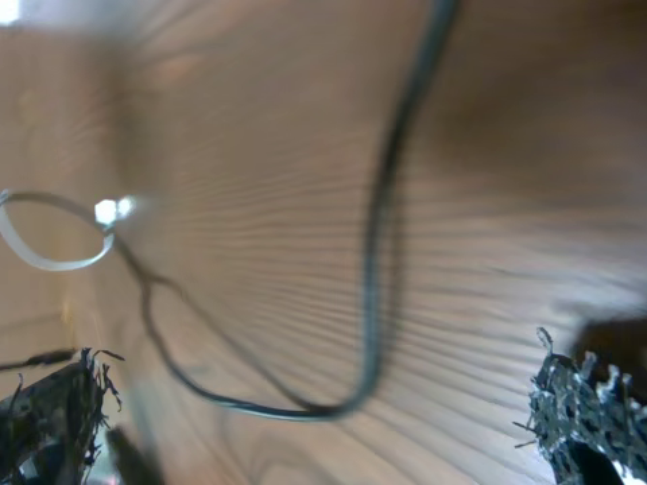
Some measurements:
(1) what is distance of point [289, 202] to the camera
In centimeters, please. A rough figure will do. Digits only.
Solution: 17
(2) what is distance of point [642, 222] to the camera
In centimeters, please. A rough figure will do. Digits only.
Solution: 8
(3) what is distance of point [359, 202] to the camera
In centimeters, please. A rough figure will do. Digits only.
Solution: 14
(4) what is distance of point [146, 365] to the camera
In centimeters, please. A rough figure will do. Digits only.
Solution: 42
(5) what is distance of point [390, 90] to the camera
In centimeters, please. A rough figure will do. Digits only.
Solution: 12
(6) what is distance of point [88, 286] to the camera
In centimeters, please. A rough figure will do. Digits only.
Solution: 61
